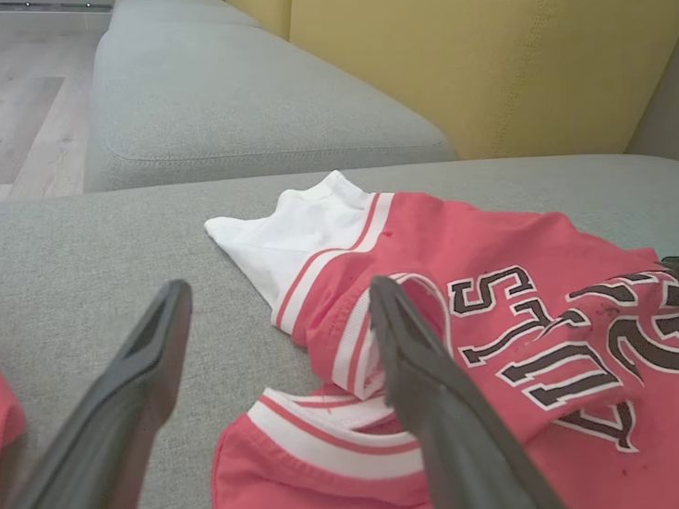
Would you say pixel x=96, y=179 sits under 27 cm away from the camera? no
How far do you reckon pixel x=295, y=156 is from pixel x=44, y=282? around 40.4 cm
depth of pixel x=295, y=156 around 61.0 cm
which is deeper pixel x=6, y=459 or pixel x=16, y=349 pixel x=16, y=349
